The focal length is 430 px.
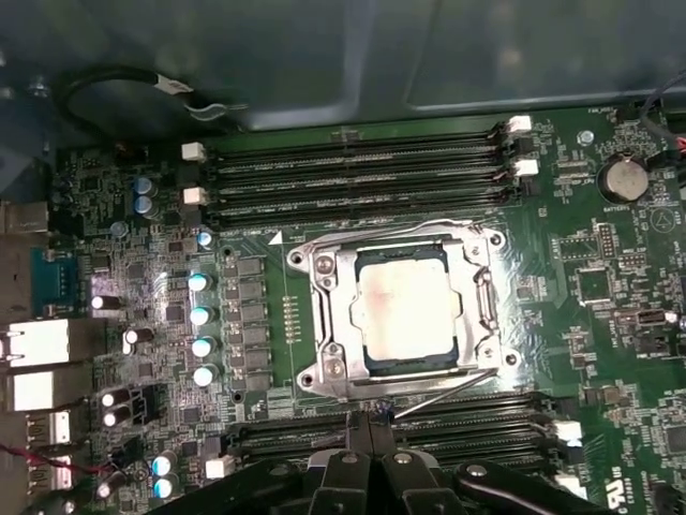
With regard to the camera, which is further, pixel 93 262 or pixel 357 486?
pixel 93 262

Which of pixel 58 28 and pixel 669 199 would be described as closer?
pixel 58 28

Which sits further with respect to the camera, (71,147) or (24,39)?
(71,147)

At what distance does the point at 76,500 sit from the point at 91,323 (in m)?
0.075

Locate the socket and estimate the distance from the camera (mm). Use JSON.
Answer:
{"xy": [323, 311], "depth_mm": 194}

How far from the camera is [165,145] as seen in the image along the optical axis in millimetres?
205

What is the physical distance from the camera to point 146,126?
18.8cm

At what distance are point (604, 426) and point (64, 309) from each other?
254 mm

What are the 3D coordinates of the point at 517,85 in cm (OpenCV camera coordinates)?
(7.9, -8.0, 18.9)

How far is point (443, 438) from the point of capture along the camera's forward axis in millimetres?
189

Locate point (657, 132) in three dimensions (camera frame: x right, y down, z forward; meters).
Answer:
(0.145, -0.060, 0.193)

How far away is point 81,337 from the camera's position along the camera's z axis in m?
0.177

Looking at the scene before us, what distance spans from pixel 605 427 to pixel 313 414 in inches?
5.33

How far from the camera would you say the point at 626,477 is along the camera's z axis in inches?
7.58

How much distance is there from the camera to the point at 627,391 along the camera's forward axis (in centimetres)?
19.7

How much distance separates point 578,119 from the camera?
211 mm

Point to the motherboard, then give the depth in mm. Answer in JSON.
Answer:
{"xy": [600, 323], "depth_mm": 200}

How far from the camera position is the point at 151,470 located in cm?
18.8

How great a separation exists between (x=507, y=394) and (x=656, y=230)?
11.0cm
